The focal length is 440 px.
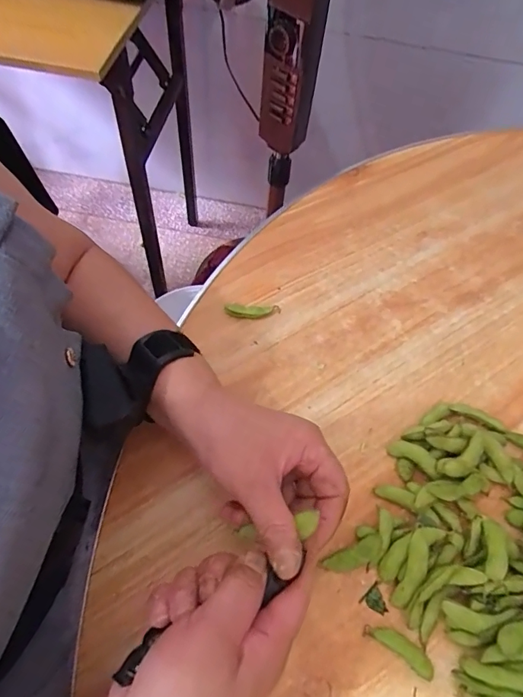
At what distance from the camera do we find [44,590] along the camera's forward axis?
301mm

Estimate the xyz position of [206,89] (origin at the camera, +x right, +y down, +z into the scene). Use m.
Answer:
(-0.170, -0.804, 1.382)

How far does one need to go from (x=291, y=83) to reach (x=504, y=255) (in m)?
0.56

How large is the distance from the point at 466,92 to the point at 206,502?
1425 millimetres

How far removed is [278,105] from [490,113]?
0.82 m

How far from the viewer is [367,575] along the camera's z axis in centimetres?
32.6

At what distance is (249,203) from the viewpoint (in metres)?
1.68

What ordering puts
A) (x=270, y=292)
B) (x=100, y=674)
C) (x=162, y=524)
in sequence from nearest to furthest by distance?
1. (x=100, y=674)
2. (x=162, y=524)
3. (x=270, y=292)

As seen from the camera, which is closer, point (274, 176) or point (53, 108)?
point (274, 176)

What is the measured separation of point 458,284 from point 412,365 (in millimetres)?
126

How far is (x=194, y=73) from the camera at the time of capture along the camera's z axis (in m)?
1.37

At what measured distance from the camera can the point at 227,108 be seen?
53.81 inches

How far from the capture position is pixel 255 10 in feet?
3.40

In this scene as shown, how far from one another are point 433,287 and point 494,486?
0.687ft

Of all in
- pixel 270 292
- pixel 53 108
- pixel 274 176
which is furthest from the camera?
pixel 53 108

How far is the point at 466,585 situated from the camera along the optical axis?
12.09 inches

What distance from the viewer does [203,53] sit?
127.2cm

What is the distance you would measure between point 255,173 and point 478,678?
1.54 m

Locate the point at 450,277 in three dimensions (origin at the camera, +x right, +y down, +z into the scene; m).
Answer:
(0.206, -0.077, 0.486)

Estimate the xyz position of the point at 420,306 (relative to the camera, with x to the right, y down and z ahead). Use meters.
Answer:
(0.164, -0.043, 0.457)

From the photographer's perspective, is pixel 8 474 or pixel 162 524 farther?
pixel 162 524

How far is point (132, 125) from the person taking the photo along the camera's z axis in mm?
952

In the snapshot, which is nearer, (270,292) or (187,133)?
(270,292)
